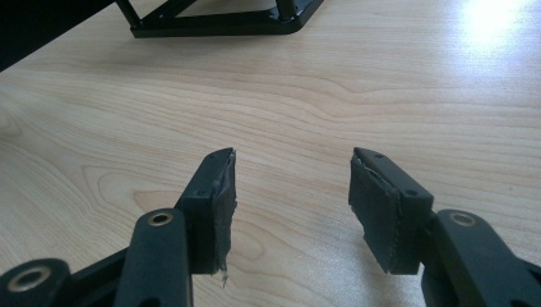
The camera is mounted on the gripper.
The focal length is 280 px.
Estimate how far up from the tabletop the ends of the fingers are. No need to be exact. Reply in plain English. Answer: The drop is 4 cm.
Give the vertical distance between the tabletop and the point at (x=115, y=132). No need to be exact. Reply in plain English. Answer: It's 0 cm up.
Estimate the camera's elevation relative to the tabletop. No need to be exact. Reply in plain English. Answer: The camera is at 12 cm.
